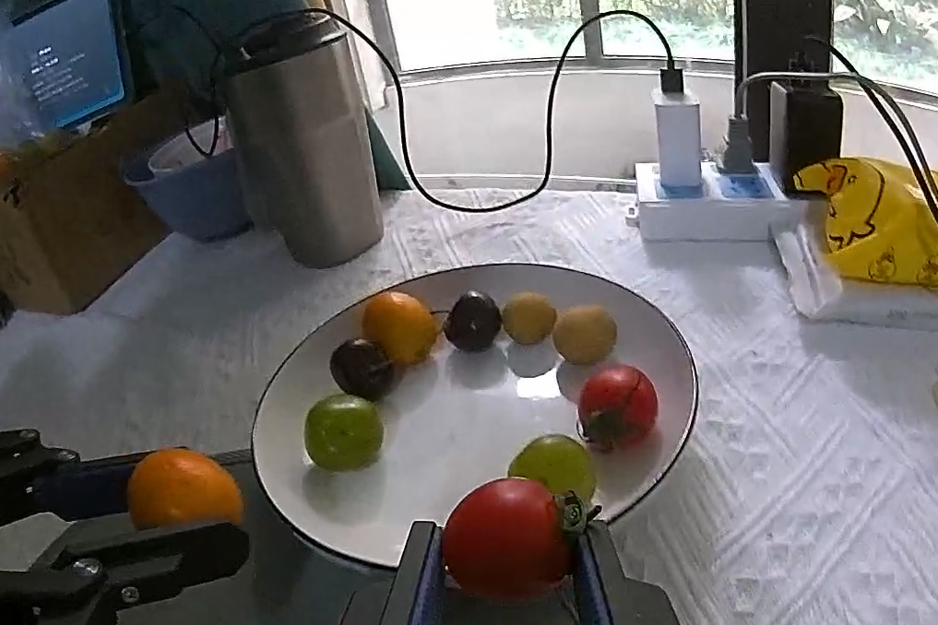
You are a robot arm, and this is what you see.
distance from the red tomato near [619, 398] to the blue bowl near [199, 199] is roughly 379 millimetres
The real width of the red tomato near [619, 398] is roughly 29 millimetres.
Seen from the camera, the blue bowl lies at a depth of 392 millimetres.
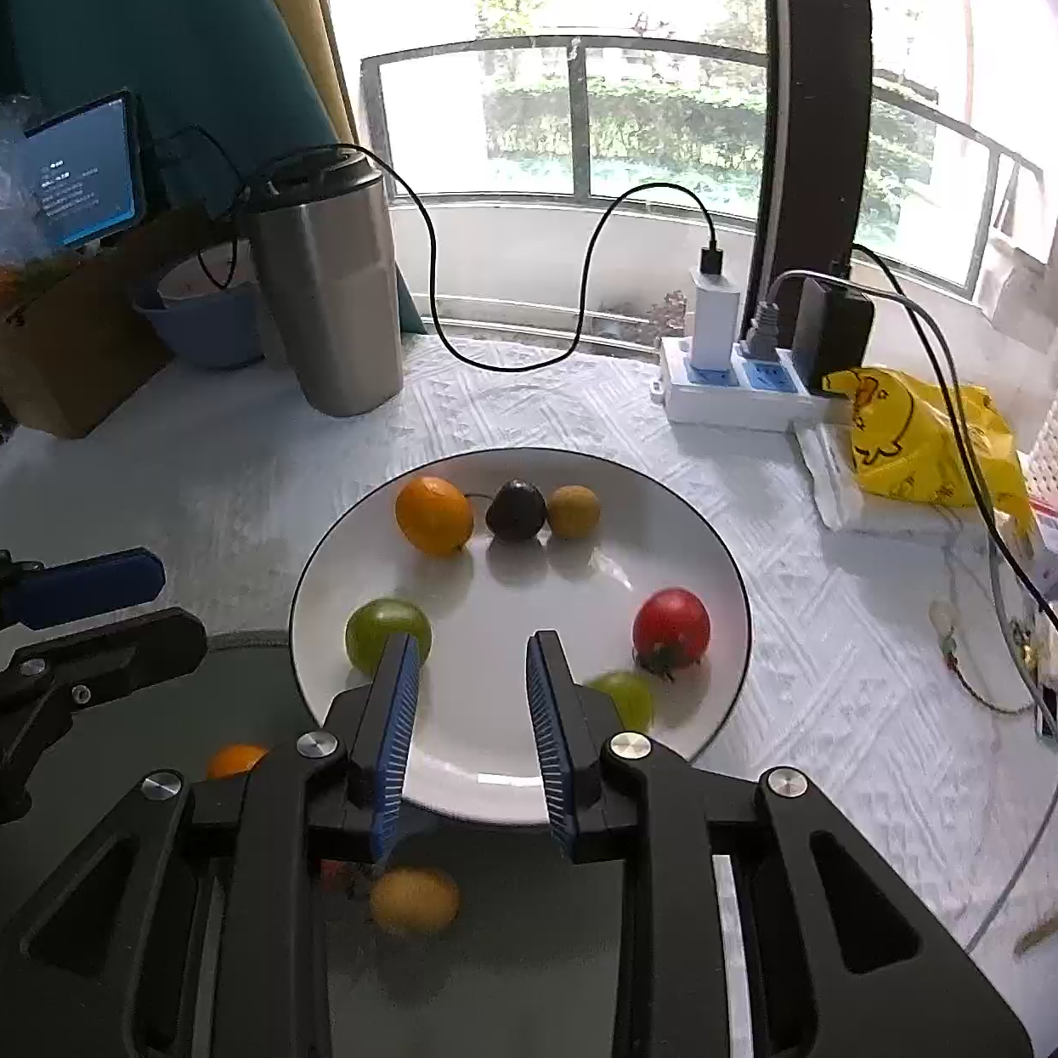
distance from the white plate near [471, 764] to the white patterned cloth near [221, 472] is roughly 242 millimetres
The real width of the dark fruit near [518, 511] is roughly 25 millimetres.
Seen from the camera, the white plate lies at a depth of 170 millimetres.
